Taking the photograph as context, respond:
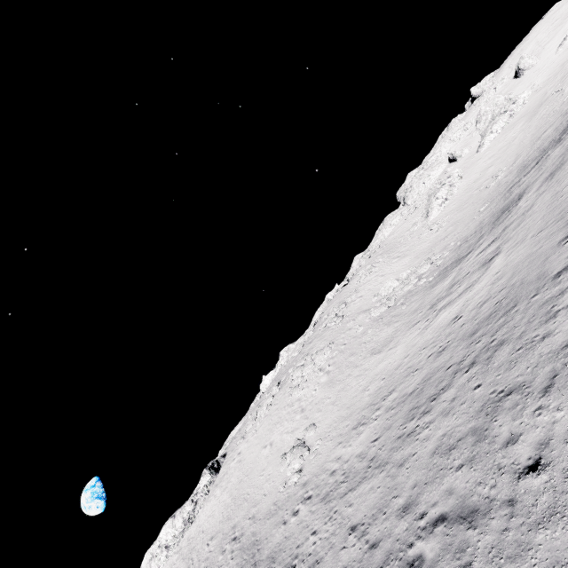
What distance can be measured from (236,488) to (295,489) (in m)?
12.2

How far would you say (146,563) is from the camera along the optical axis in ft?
106

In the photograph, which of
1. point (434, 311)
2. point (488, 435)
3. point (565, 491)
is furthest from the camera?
point (434, 311)

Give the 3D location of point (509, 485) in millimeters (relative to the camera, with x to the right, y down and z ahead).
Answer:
(5555, 4965, 6984)

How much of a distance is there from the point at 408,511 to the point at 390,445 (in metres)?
4.26

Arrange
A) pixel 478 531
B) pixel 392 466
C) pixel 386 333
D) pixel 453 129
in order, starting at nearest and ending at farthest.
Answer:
pixel 478 531 < pixel 392 466 < pixel 386 333 < pixel 453 129

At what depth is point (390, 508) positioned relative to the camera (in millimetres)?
10352

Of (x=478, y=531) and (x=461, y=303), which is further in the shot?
(x=461, y=303)

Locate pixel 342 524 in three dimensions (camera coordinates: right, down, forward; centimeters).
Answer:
(252, 1041, 1231)

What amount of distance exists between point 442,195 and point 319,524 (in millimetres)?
47682

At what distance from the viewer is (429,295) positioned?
25266 millimetres

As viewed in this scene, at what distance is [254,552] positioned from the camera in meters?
17.5

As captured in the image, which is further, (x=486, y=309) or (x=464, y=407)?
(x=486, y=309)

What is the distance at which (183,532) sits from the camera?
3200 cm

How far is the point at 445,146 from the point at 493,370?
68.6 metres

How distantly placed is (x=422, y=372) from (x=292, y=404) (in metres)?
18.6

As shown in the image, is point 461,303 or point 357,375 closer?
point 461,303

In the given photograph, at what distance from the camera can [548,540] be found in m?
5.48

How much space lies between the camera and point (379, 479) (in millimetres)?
12344

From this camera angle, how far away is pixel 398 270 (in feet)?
128

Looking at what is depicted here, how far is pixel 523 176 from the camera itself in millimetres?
28719

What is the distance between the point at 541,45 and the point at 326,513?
7916cm

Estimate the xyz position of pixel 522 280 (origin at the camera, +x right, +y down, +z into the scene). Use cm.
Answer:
(1158, -19, 1380)
